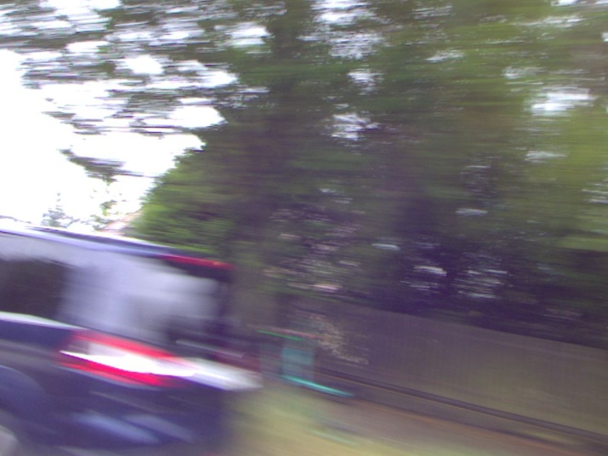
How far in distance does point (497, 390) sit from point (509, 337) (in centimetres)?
199

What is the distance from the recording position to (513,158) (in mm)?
8491

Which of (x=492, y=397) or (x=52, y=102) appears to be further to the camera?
(x=492, y=397)

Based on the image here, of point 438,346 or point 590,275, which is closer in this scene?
point 590,275

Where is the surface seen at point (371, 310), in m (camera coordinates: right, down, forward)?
(1.15, 1.36, 10.99)

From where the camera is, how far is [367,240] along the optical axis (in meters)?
11.5

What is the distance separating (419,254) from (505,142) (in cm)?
261

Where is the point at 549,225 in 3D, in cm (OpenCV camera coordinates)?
(329, -3, 879)

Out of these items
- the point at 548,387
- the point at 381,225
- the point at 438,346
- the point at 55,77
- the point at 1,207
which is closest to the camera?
the point at 55,77

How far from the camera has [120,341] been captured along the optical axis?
3.47 meters

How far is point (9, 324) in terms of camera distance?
12.0 ft

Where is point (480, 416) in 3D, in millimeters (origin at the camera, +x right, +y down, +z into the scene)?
(2363, 2431, 8611)

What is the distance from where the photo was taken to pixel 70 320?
11.6ft

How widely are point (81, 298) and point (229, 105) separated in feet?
9.93

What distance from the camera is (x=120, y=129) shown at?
678cm

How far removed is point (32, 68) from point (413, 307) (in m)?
6.72

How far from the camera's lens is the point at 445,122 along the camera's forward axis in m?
4.89

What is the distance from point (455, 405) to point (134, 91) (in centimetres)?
571

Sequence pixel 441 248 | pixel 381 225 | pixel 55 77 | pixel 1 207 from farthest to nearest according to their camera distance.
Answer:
pixel 1 207 → pixel 441 248 → pixel 381 225 → pixel 55 77

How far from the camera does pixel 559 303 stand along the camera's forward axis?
9.00m

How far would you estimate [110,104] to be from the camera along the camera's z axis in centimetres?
755

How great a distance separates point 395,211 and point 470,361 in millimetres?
2263

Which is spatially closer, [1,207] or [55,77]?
[55,77]
